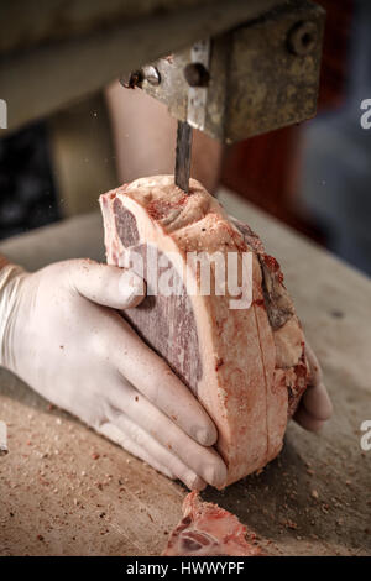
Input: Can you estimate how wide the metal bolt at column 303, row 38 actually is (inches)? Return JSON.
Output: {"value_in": 1.0}
